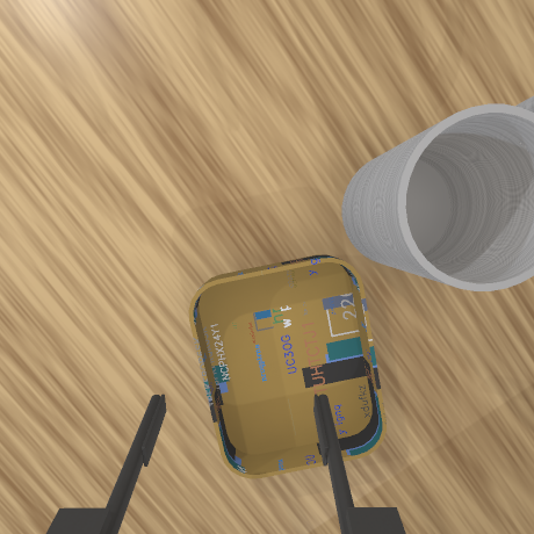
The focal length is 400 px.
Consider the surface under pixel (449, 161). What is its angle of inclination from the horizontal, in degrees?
90 degrees

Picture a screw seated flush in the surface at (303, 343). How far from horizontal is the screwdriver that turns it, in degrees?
90 degrees

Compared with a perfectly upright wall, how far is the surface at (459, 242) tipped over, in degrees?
0 degrees

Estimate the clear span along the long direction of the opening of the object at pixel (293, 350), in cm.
12 centimetres

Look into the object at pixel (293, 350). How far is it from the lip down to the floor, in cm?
2 centimetres

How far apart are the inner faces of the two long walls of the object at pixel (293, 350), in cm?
10 centimetres

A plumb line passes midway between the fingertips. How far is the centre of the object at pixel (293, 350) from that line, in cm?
3 centimetres

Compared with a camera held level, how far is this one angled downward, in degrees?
84 degrees

